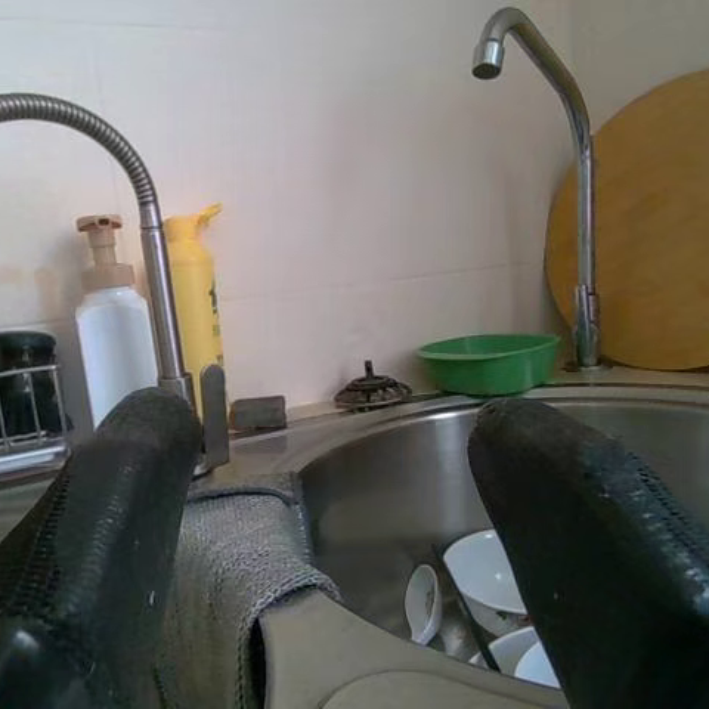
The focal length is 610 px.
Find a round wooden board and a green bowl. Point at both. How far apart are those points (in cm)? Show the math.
Round wooden board: pixel (683, 154), depth ≈ 58.5 cm
Green bowl: pixel (479, 365), depth ≈ 55.6 cm
Gap in the image plane ≈ 29.3 cm
Depth gap = 58.5 − 55.6 = 2.9 cm
Total distance = √(gap in the image plane² + depth gap²) = √(29.3² + 2.9²) = 29.4 cm
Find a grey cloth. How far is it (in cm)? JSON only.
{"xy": [242, 557], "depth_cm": 30.4}
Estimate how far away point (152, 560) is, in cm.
7.6
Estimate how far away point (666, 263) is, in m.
0.59
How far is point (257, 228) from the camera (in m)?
0.57
